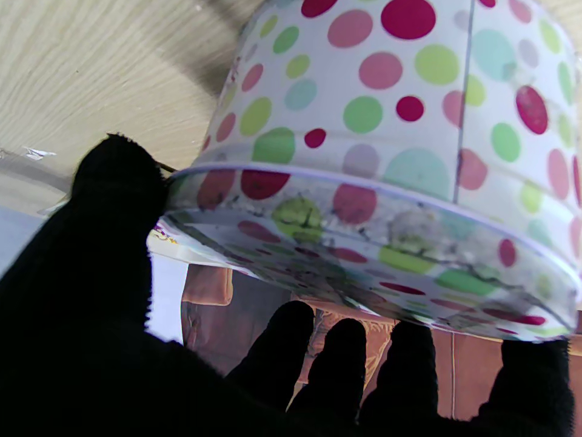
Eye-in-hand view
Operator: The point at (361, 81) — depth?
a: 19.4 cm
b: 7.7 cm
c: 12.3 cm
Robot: b
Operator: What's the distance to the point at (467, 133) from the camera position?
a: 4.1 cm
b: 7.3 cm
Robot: b
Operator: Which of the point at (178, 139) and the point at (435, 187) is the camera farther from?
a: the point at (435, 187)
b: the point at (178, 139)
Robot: b
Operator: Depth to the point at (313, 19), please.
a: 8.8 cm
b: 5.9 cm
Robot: a
